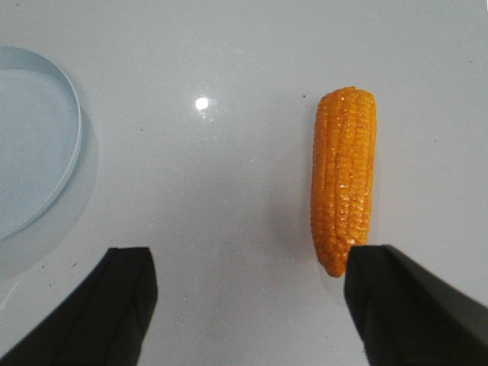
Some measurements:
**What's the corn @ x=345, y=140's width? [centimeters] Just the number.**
3.9

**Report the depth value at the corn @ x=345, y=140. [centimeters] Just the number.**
25.8

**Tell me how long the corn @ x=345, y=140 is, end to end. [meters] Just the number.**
0.134

